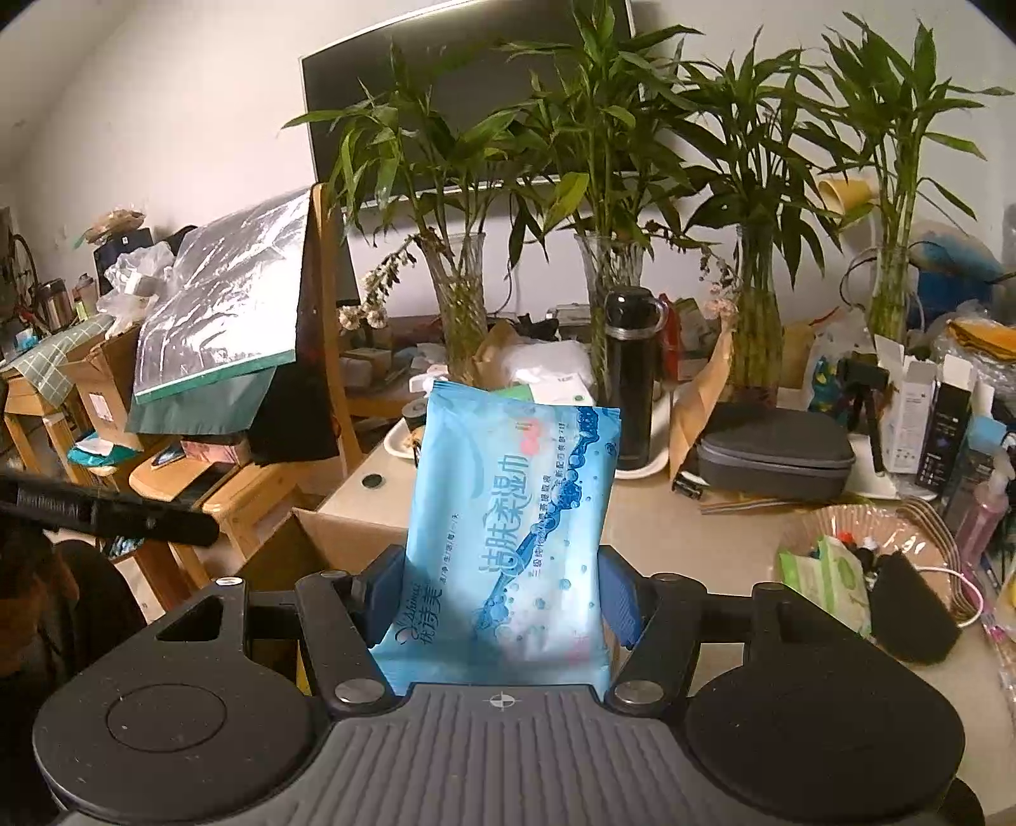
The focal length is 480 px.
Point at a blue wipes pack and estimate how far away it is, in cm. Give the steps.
Pixel: (508, 528)
Edges: (407, 538), (599, 544)
Size in pixels = sqrt((599 - 407)^2 + (544 - 538)^2) = 192 px
Actual size ≈ 5.6 cm
Depth = focal length * actual size / size in pixels = 480 * 5.6 / 192 = 14.0 cm
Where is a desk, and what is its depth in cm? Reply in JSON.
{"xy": [699, 528], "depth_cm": 52.3}
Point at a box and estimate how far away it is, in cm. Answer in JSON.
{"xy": [331, 541], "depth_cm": 35.6}
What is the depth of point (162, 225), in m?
1.472
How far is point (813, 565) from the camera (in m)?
0.396
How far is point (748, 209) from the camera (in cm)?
53.7
